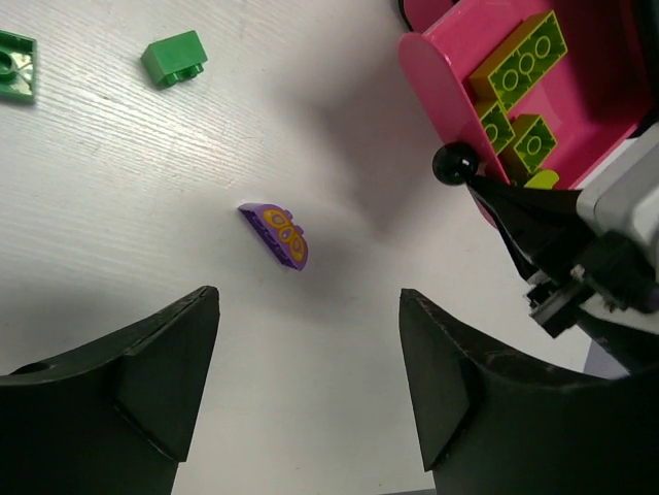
Which way the purple lego at column 276, row 233 moves to reach the drawer at column 577, row 113, left or right in the image: right.
from the camera's view, the green lego at column 175, row 59 is, relative to the purple lego at column 276, row 233, on the left.
Toward the purple lego at column 276, row 233, the green lego at column 175, row 59 must move in the image in this vertical direction: down.
